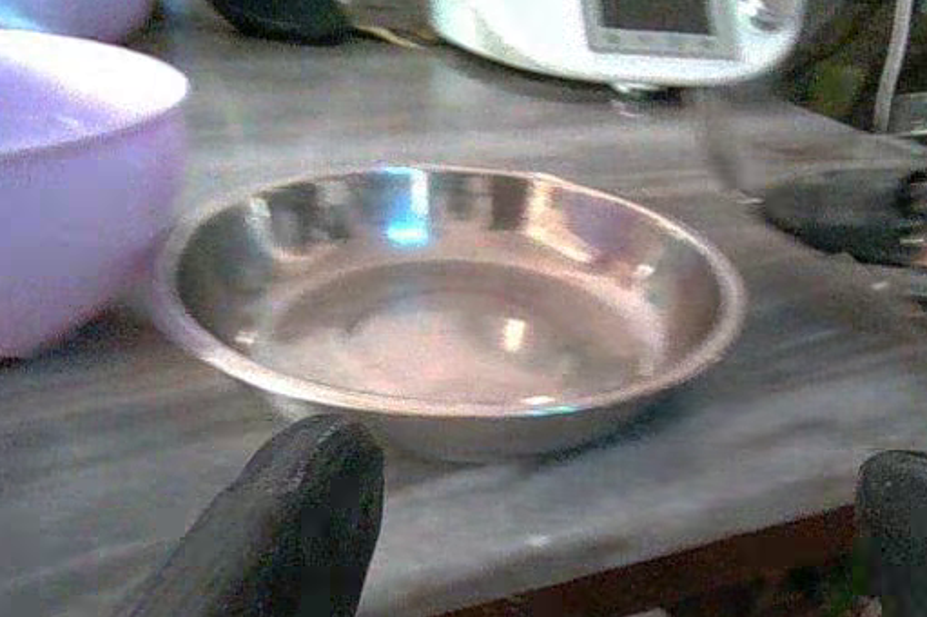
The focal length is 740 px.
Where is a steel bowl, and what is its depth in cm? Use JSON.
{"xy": [456, 303], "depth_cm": 24.5}
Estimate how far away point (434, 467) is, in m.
0.188
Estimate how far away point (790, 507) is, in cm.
20.3
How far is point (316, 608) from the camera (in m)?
0.077
